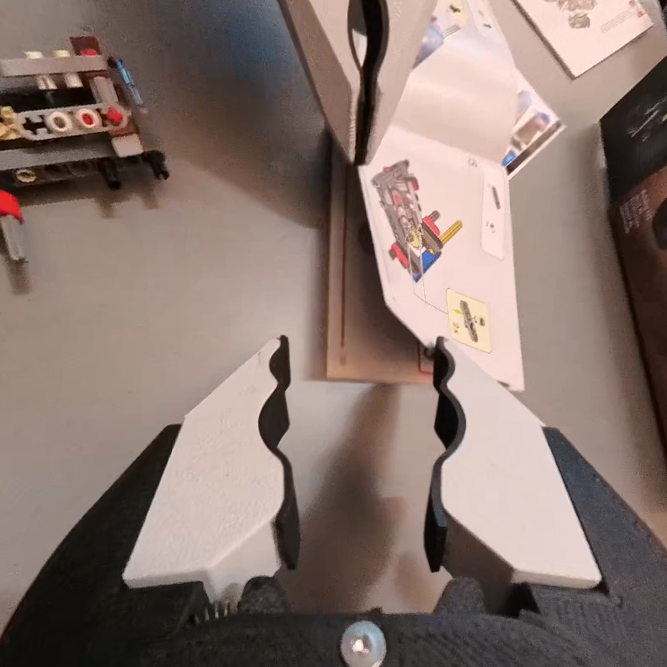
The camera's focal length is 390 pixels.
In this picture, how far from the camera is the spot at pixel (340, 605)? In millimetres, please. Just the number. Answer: 135
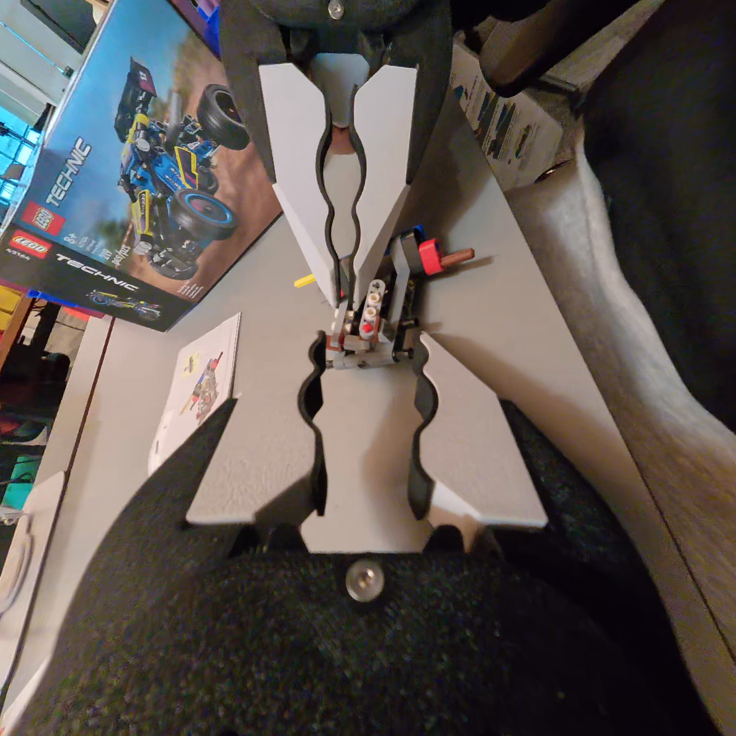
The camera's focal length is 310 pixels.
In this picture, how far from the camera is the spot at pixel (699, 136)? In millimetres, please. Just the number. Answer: 107
